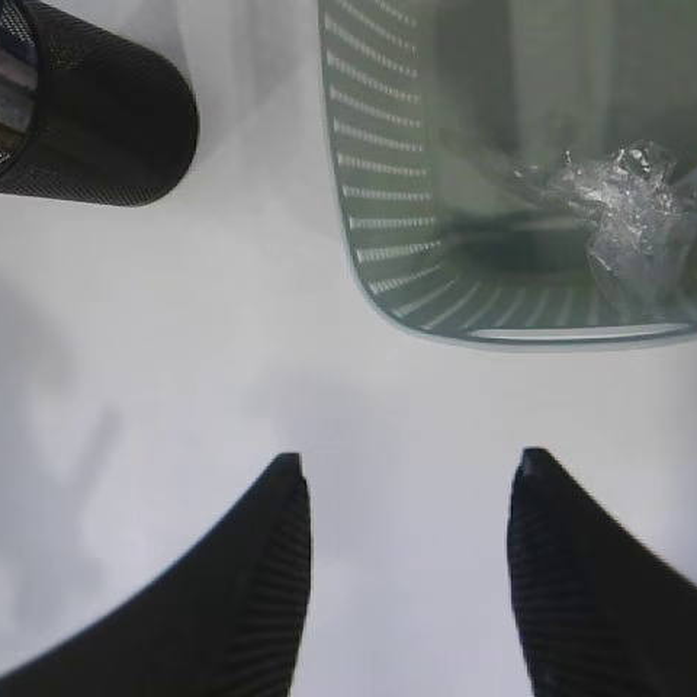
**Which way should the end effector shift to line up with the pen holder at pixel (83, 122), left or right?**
left

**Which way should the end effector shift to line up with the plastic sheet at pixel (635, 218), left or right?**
right

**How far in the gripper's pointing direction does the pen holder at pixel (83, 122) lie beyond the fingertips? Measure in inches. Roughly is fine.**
8 inches

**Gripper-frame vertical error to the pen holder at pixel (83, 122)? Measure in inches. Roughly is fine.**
up by 1 inch

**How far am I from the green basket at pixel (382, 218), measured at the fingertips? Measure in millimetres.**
162 millimetres

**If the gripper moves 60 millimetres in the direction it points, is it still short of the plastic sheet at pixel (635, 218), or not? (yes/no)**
yes

